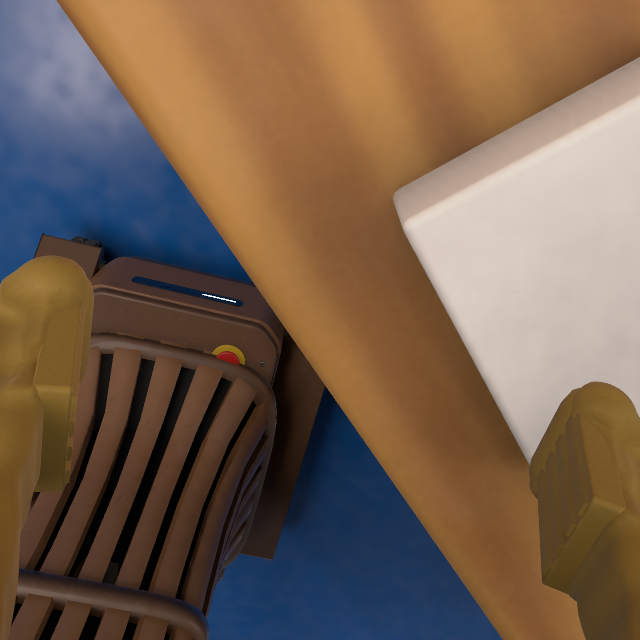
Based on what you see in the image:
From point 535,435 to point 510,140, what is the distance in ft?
0.303

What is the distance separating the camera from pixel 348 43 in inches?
6.98

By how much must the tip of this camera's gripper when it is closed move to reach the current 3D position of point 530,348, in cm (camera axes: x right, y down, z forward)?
(6.1, -0.4, 4.7)

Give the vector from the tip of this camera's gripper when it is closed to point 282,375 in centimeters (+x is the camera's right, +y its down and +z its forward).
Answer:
(-6.0, 7.4, 81.2)

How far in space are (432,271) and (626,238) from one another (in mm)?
53

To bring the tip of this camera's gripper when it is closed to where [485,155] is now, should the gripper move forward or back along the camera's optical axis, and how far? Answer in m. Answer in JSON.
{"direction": "forward", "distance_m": 0.041}

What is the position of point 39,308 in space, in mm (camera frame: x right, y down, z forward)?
(-50, -2, 108)

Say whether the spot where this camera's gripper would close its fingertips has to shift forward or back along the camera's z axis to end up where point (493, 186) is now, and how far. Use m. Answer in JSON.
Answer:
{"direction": "forward", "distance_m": 0.025}

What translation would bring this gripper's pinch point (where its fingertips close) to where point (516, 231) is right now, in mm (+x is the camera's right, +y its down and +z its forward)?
(52, -36, 31)

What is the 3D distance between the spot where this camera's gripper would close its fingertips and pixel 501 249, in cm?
6.6

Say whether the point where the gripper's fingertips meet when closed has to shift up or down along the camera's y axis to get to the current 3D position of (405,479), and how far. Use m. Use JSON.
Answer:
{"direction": "down", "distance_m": 0.054}

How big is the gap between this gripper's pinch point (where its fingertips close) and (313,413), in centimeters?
85.3

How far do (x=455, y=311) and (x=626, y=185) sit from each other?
55 mm

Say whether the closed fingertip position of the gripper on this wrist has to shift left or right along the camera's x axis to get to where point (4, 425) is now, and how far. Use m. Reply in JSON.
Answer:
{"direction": "left", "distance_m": 0.045}

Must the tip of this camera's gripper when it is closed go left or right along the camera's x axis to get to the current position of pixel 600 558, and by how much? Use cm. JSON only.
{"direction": "right", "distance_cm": 4.5}

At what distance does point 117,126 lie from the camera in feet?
2.974

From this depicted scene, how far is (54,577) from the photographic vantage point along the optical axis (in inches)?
23.58

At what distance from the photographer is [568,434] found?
0.410 ft

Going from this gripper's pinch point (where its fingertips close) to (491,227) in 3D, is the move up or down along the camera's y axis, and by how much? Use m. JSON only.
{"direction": "up", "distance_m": 0.037}

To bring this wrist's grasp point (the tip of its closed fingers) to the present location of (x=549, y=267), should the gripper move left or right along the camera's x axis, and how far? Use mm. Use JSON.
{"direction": "right", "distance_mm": 62}
